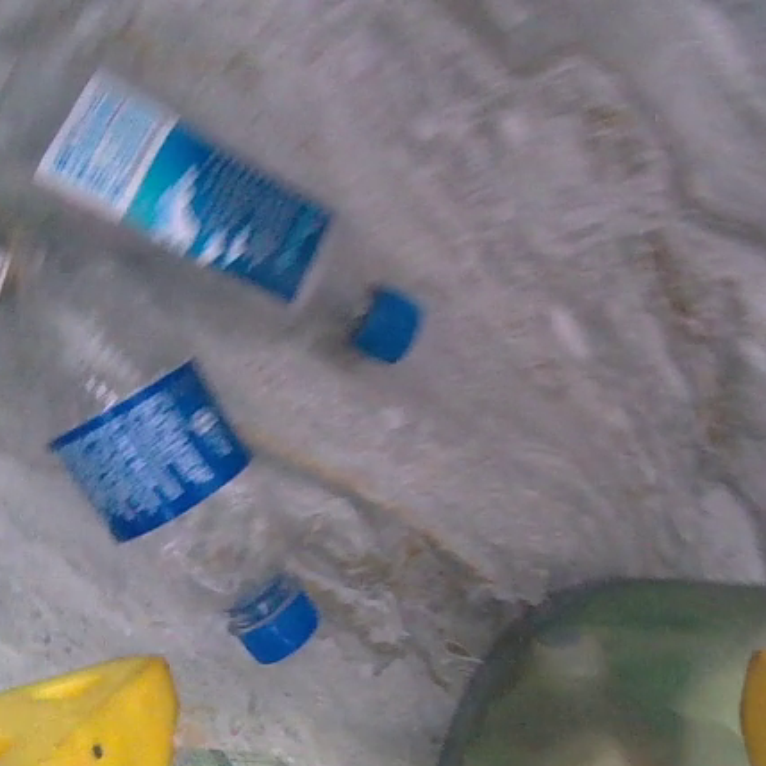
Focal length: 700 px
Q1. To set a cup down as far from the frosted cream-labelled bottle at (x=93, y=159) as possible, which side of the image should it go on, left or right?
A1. Right.

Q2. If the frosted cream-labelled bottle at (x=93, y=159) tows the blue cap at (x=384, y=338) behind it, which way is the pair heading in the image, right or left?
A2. Left.

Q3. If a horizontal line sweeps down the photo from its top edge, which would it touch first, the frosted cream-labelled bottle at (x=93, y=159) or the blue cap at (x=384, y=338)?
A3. The frosted cream-labelled bottle.

